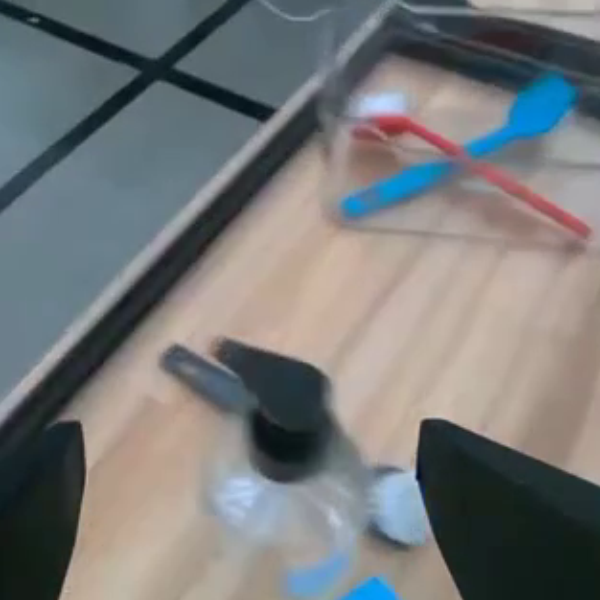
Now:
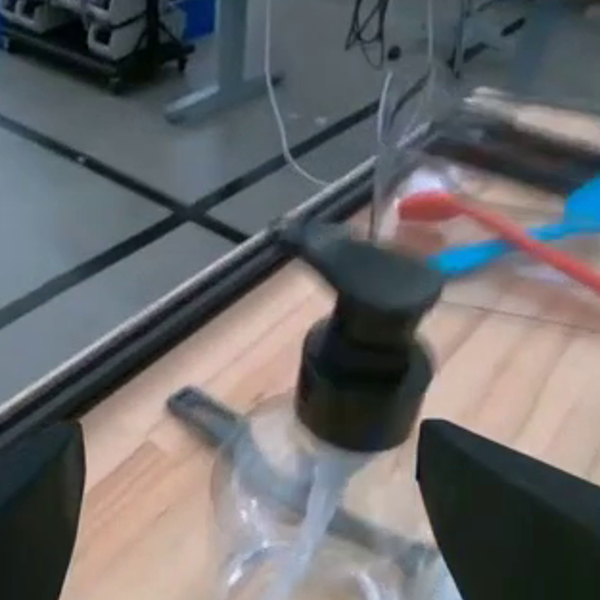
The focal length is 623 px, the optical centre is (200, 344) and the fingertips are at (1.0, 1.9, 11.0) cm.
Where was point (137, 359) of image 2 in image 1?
[122, 328]
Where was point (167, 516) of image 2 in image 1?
[172, 458]
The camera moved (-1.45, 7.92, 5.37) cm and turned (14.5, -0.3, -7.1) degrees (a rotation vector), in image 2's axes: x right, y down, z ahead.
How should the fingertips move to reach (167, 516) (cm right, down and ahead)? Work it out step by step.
Match in image 1: (172, 458)
Lens distortion: small
Corrected for the turn = (172, 458) rotated by (-14.5, 0.3, 7.1) degrees = (148, 628)
Disparity in y = 628 − 516 = 112 px
Pixels from centre = 628 − 344 = 284 px
Depth = (focal length × move down − pixels from centre × move ahead) / disparity = (623 × 7.92 − 284 × 5.37) / 112 = (4934.16 − 1525.08) / 112 = 3409.08 / 112 = 30.4 cm
Right of the camera = (x − centre x) × depth / focal length = (167 − 200) × 30.4 / 623 = -1.6 cm
Down from the camera = (y − centre y) × depth / focal length = (516 − 344) × 30.4 / 623 = 8.4 cm
Offset = (right, down, depth) − fingertips = (-1.6, 8.4, 30.4) − (1.0, 1.9, 11.0) = (-2.6, 6.5, 19.4) cm
Would the fingertips close on that exact spot? no
